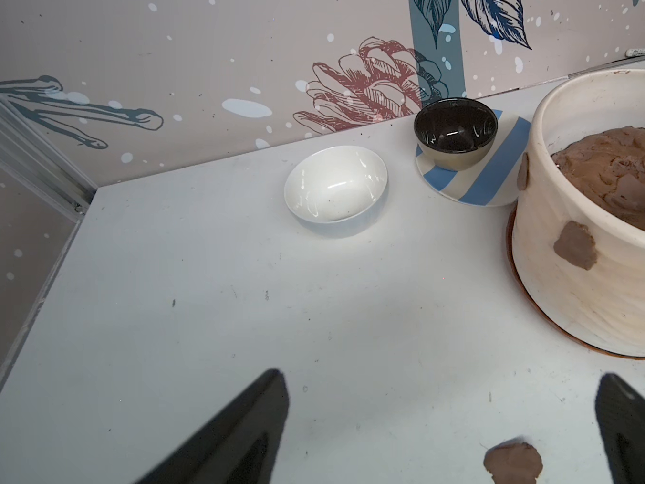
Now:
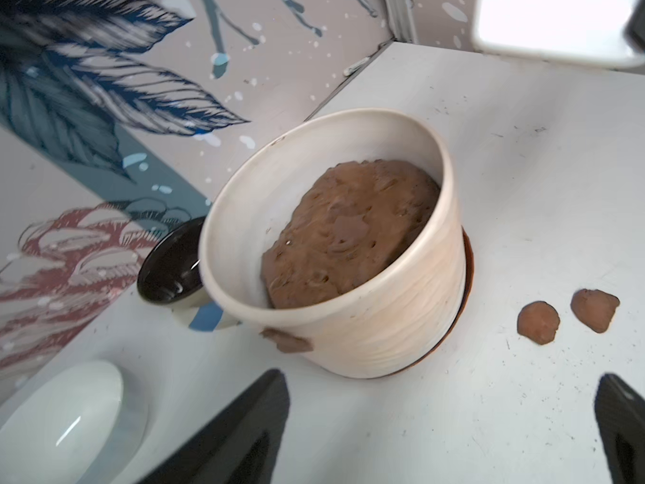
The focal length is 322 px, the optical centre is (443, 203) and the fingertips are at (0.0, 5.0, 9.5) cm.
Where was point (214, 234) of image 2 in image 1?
[543, 116]
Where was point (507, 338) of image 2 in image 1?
out of view
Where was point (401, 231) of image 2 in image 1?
out of view
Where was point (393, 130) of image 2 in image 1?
out of view
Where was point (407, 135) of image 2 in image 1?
out of view
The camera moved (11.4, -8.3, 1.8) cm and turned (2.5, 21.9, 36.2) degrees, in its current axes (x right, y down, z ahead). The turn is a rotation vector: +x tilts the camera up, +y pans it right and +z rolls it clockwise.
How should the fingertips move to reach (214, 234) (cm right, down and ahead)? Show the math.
In image 1: (543, 116)
Lens distortion: small
With the camera's turn undone = (543, 116) rotated by (-2.5, -21.9, -36.2) degrees = (360, 127)
Shift in x = 360 - 214 = 146 px
Pixels from centre = 360 - 443 = -83 px
Depth = (focal length · move right - pixels from centre · move ahead) / shift = (322 · 11.4 - (-83) · 1.8) / 146 = (3670.8 - (-149.4)) / 146 = 3820.2 / 146 = 26.2 cm
Right of the camera = (x - centre x) · depth / focal length = (214 - 443) · 26.2 / 322 = -18.6 cm
Down from the camera = (y - centre y) · depth / focal length = (234 - 203) · 26.2 / 322 = 2.5 cm
Offset = (right, down, depth) - fingertips = (-18.6, 2.5, 26.2) - (0.0, 5.0, 9.5) = (-18.6, -2.5, 16.7) cm
Between the fingers? no
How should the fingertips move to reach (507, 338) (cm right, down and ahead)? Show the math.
In image 1: out of view, so can't triangulate
Depth by eye ≈ 33.3 cm
Right of the camera ≈ 6.7 cm
Down from the camera ≈ 13.1 cm
Offset = (right, down, depth) - fingertips = (6.7, 13.1, 33.3) - (0.0, 5.0, 9.5) = (6.7, 8.1, 23.8) cm
Between the fingers? no
